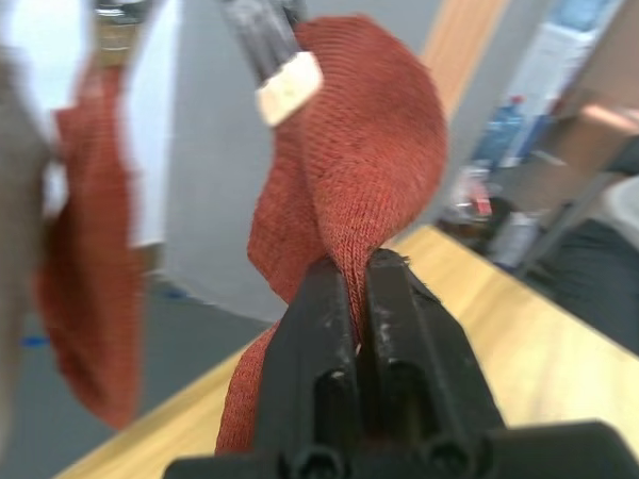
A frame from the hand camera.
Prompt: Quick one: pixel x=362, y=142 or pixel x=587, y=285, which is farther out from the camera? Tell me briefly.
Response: Probably pixel x=587, y=285.

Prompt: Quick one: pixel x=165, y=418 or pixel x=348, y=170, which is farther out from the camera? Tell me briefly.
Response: Probably pixel x=165, y=418.

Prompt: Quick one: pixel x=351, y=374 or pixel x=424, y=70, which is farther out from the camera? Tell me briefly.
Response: Probably pixel x=424, y=70.

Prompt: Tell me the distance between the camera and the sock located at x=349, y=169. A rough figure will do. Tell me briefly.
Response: About 10 centimetres from the camera.

